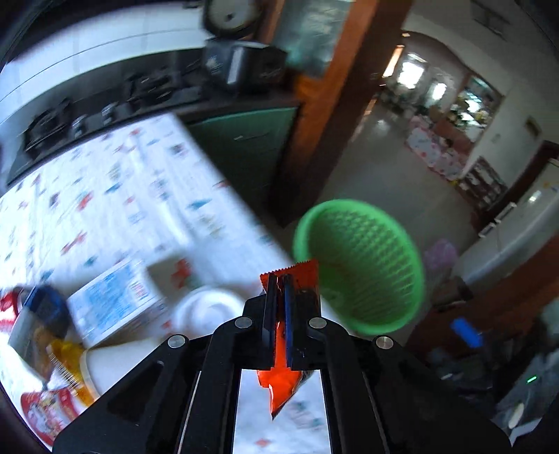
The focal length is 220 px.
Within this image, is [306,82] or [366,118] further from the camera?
[366,118]

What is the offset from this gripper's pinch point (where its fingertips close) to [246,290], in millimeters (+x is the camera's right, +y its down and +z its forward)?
(-41, 43, 115)

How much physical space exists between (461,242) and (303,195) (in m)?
2.14

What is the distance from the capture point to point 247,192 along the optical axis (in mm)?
993

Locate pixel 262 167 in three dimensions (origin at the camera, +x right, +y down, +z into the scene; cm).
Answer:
(-8.2, -25.6, 92.9)

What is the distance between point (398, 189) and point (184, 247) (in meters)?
2.26

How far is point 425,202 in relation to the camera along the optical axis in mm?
2050

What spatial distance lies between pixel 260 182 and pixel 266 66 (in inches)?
21.33

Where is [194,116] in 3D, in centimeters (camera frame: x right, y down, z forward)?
(-24.9, -31.2, 52.5)

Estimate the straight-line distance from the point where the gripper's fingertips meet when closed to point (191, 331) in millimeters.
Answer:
144

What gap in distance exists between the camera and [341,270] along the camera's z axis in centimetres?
56.2

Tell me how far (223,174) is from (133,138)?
1.432 ft

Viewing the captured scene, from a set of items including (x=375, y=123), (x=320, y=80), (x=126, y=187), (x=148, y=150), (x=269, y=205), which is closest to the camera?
(x=126, y=187)

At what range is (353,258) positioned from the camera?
0.52 metres

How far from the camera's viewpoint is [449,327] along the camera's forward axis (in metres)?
0.79

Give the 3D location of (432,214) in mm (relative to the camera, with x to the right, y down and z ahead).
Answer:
(1662, -114, 1947)

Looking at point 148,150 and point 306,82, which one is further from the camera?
point 306,82

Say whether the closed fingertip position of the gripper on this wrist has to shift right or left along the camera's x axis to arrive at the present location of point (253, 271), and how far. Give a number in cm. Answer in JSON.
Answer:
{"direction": "left", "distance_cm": 3.5}

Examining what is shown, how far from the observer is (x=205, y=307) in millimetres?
214

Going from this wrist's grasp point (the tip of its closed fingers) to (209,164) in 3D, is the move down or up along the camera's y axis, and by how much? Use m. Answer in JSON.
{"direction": "up", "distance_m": 0.145}

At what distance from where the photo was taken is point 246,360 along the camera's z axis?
0.07 meters

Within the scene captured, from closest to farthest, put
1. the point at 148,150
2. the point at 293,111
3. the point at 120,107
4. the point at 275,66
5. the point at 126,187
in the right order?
the point at 126,187
the point at 148,150
the point at 120,107
the point at 275,66
the point at 293,111

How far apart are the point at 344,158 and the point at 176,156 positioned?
1.97m

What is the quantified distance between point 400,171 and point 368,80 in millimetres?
1949

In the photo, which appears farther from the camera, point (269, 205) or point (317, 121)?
point (269, 205)

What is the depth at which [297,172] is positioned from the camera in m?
0.99

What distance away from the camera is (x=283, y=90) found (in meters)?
0.77
